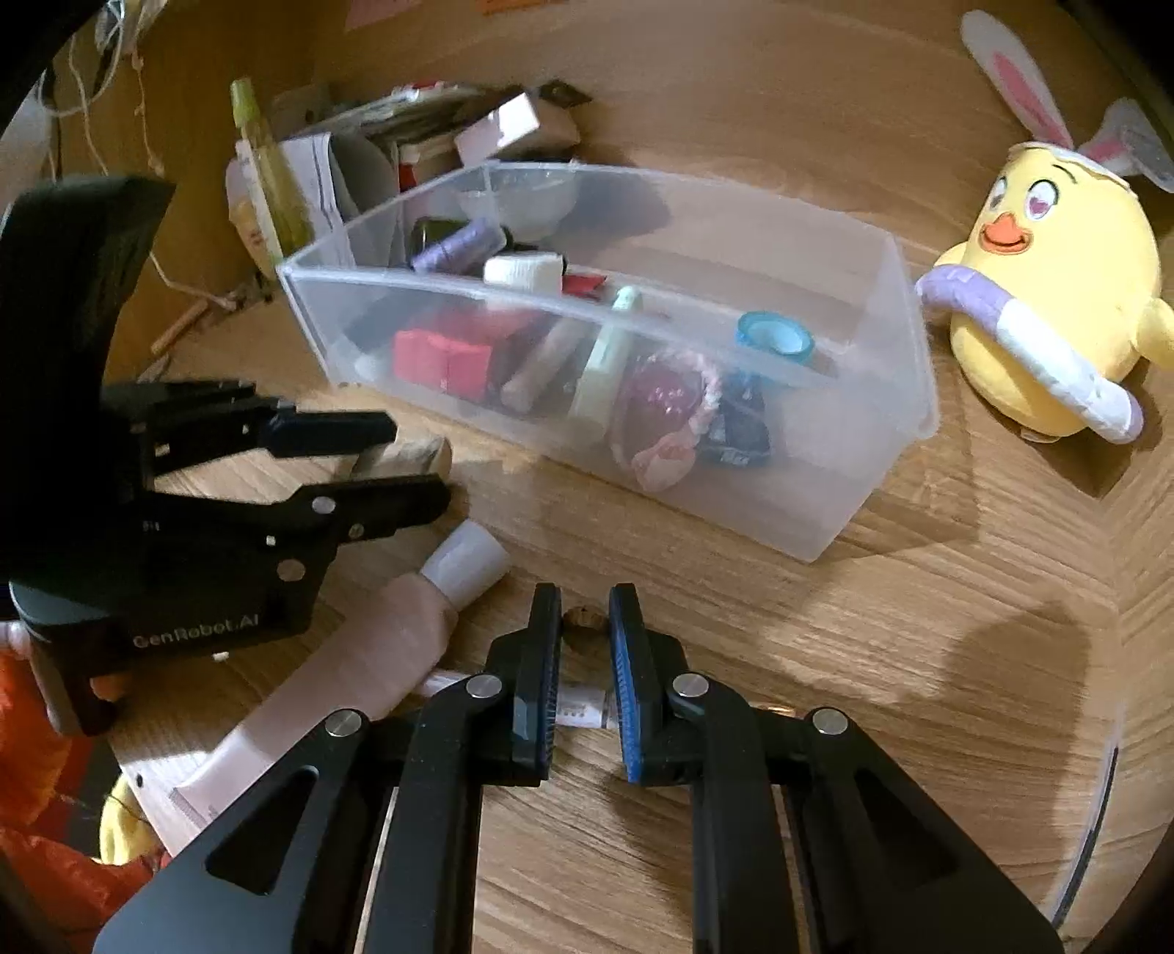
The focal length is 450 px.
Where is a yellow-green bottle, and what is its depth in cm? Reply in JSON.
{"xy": [283, 220], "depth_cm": 27.3}
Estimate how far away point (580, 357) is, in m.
0.125
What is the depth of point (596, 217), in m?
0.238
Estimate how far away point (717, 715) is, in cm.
6.9
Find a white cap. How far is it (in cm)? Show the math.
Pixel: (470, 561)
Opposite edges: (443, 542), (489, 587)
Apparent size = √((489 − 443)² + (587 − 542)²) = 64 px
Actual size ≈ 2.0 cm
Depth = focal length × actual size / apparent size = 450 × 2.0 / 64 = 14.1 cm
